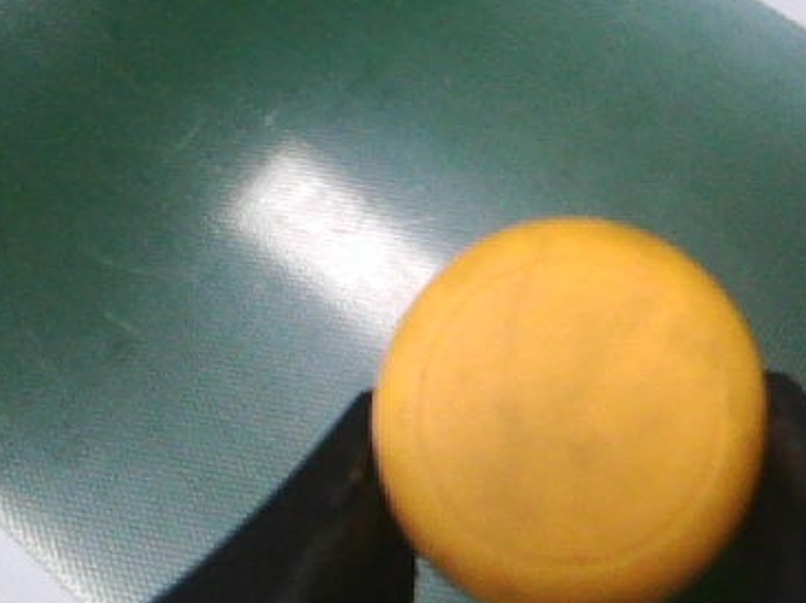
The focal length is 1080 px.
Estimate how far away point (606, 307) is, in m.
0.102
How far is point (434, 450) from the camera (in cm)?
9.8
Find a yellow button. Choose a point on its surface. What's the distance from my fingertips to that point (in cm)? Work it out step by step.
Where the fingertips would meet: pixel (591, 467), depth ≈ 11.7 cm
Yellow button: pixel (573, 392), depth ≈ 9.9 cm
Forward = object depth − fingertip depth = 9.9 − 11.7 = -1.8 cm
Right of the fingertips ≈ -0.2 cm
Down from the fingertips ≈ -1.2 cm
Total distance = √(forward² + right² + down²) = √((-1.8)² + (-0.2)² + (-1.2)²) = 2.2 cm
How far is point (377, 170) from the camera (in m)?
0.196
